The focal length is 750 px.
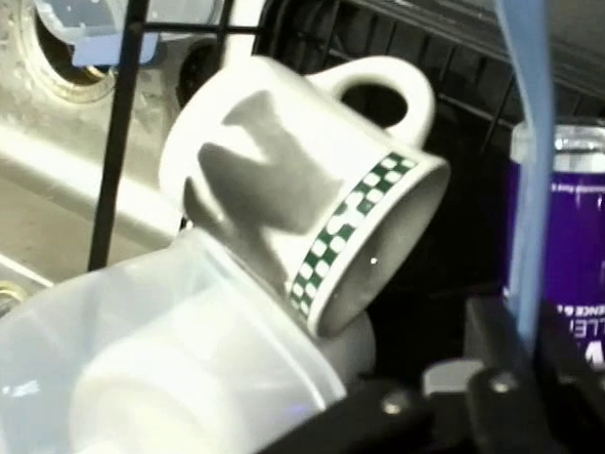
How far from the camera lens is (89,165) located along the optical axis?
66.5 centimetres

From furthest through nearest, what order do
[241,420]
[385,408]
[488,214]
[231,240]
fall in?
[488,214] → [231,240] → [241,420] → [385,408]

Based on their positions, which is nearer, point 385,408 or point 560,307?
point 385,408

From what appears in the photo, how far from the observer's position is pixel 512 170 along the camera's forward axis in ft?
0.949

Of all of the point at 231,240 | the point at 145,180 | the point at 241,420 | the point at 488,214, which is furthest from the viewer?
the point at 145,180

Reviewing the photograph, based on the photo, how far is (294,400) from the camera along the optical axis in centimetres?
23.8

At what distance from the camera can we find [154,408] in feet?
0.836

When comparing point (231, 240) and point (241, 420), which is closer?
point (241, 420)

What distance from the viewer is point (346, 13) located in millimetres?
338

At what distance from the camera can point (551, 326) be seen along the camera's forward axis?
0.147 m

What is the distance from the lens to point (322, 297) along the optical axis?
0.248 meters

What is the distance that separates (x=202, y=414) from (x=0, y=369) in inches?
2.78

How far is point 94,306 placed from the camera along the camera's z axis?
0.964ft

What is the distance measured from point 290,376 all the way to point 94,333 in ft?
0.275

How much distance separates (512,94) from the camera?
30.8 centimetres

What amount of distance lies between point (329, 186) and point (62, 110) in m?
0.468

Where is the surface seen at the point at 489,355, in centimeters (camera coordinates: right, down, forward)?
(3.6, 2.4, 13.9)

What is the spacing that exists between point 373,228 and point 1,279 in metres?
0.396

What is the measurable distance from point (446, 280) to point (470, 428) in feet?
0.777

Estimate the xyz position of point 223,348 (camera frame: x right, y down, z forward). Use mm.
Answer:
(-26, 42, 259)

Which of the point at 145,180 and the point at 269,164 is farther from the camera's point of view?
the point at 145,180

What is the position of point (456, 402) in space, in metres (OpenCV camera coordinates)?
(0.026, 0.030, 0.126)

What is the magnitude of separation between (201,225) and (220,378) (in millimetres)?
65
